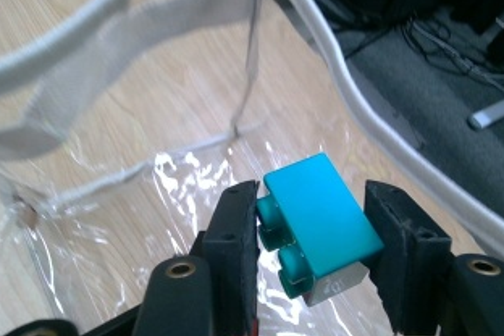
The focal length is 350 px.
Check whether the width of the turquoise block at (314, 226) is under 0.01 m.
no
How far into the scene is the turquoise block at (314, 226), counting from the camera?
approximately 8.9 cm
